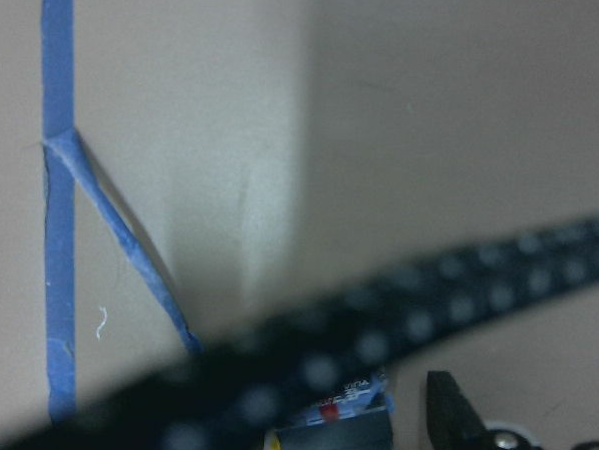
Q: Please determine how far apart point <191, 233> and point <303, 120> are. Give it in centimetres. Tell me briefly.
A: The distance of point <191, 233> from point <303, 120> is about 5.2 cm.
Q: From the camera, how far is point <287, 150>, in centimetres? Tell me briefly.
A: Looking through the camera, point <287, 150> is about 14.9 cm away.
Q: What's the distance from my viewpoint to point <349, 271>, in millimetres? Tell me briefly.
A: The depth of point <349, 271> is 156 mm.
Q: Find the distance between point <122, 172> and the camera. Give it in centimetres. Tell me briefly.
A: In camera coordinates, point <122, 172> has a depth of 15.1 cm.
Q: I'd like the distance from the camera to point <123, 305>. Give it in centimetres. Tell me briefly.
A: The depth of point <123, 305> is 16.0 cm.
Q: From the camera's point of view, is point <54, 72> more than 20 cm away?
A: No.
